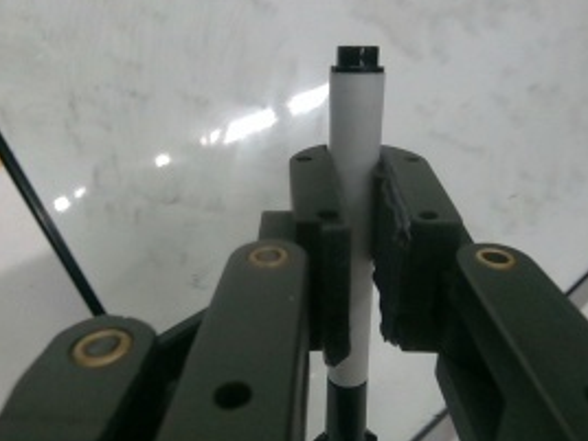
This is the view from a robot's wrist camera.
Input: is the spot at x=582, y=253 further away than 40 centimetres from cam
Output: No
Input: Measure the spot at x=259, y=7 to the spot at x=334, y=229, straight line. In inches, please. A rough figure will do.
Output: 4 inches
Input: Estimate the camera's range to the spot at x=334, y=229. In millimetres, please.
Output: 84 millimetres
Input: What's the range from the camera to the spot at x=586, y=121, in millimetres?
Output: 237 millimetres
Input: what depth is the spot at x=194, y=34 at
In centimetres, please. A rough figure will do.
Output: 16 centimetres
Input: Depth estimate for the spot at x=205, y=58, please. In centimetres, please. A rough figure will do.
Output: 16 centimetres
